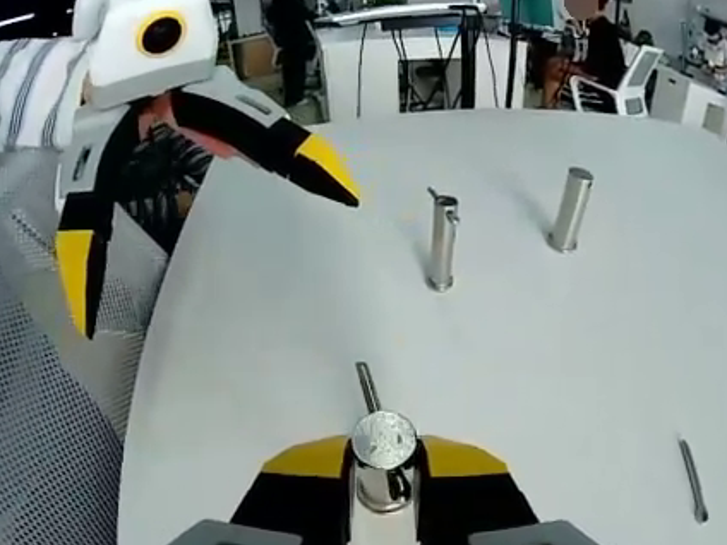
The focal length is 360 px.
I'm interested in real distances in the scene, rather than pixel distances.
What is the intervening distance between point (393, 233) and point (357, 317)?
3.54 inches

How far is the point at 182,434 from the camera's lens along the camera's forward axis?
0.544ft

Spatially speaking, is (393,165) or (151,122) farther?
(393,165)

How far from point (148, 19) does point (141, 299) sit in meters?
0.211

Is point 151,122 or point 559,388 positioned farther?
point 151,122

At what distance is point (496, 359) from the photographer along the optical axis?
19.0 centimetres

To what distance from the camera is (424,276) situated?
245 mm

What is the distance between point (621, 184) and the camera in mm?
337

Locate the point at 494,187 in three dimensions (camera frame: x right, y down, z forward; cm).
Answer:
(12.8, -8.3, 33.3)

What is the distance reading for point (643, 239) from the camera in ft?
0.853

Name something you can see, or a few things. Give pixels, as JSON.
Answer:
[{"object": "loose cotter pin", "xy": [693, 480]}]

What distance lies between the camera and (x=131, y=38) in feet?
0.409

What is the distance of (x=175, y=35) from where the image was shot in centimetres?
14.0

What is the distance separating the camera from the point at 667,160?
15.84 inches

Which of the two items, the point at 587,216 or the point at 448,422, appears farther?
the point at 587,216

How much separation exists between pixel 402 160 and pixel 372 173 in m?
0.045

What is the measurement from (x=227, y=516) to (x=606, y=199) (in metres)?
0.408

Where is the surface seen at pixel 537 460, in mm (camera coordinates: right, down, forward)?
(83, 89, 142)
